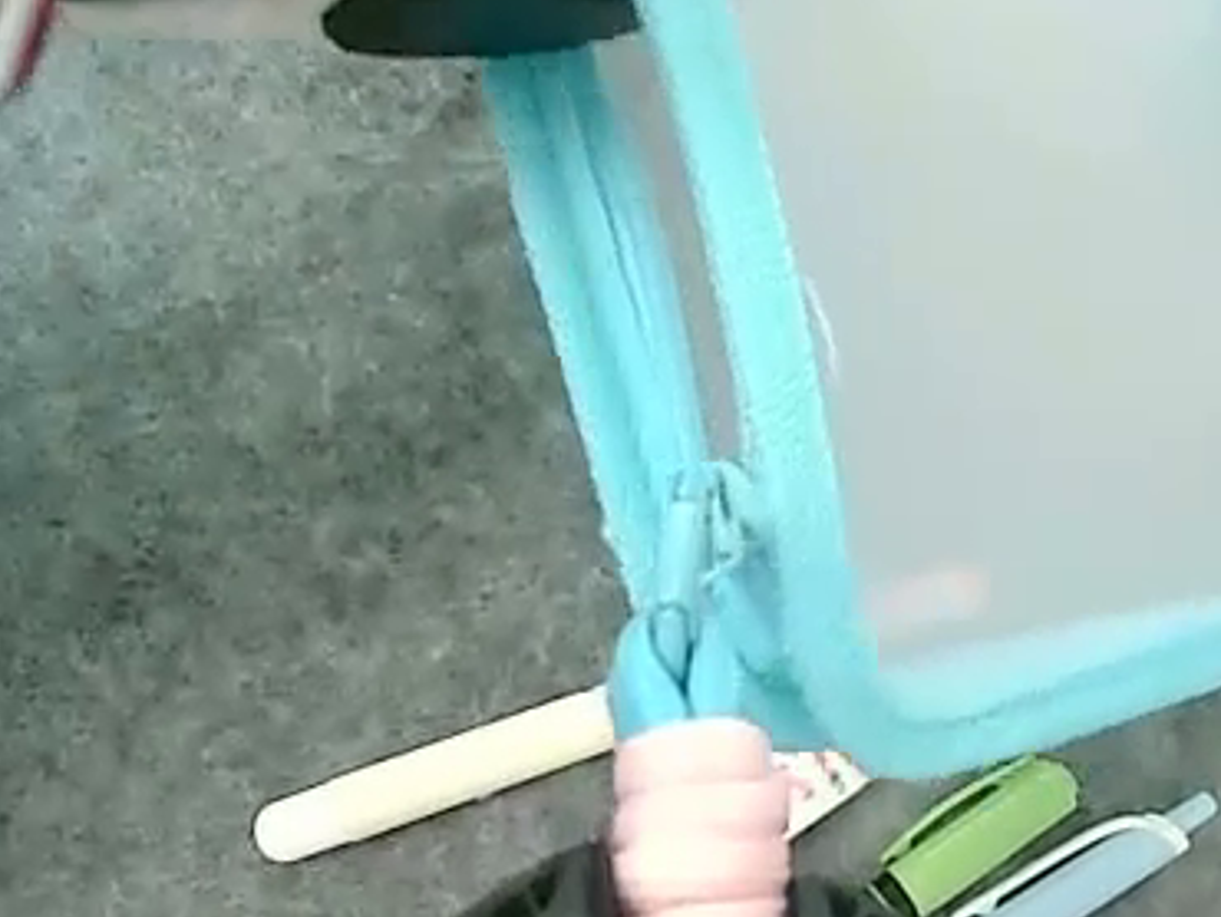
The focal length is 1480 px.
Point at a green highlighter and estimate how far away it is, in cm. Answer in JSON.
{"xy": [1024, 796], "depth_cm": 28.9}
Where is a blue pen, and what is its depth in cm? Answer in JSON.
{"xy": [1120, 852], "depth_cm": 29.6}
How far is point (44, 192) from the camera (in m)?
0.270
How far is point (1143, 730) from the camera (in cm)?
30.3
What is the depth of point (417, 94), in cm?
28.5
